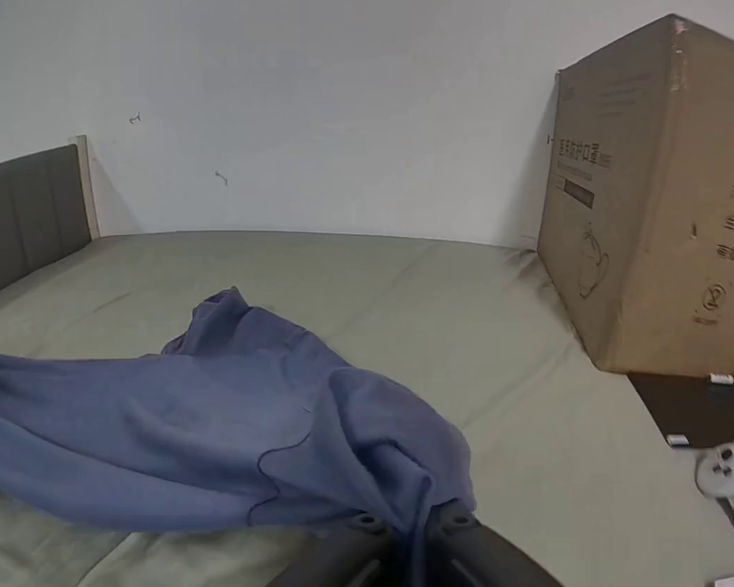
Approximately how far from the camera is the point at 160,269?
0.892 metres

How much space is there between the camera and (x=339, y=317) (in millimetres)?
642

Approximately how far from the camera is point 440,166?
1023mm

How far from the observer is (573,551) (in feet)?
0.824

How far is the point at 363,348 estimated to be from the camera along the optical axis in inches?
21.72

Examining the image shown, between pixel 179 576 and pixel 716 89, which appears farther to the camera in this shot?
pixel 716 89

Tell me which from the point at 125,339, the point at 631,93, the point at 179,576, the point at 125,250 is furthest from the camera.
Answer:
the point at 125,250

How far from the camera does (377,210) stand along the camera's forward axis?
110.4 centimetres

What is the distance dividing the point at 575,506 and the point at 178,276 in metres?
0.845

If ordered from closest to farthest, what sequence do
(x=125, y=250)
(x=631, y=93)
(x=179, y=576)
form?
(x=179, y=576)
(x=631, y=93)
(x=125, y=250)

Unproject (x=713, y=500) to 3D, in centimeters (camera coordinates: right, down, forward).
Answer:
(35.6, 20.8, 26.4)

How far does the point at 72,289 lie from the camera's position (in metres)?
0.800

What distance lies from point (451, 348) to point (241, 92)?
0.959m

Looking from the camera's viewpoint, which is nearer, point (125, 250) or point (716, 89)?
point (716, 89)

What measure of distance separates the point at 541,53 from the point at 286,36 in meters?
0.677

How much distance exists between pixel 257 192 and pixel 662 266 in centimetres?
105.1

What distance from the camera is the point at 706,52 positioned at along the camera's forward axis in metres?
0.304

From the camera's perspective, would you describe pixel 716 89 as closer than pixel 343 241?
Yes

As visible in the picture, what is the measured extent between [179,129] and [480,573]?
4.435 feet

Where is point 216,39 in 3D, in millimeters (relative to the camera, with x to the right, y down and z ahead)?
(-457, -755, 988)

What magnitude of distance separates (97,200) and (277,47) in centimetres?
86.4

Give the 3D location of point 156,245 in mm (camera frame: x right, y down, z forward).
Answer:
(-623, -151, 1082)

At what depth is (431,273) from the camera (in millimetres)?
834
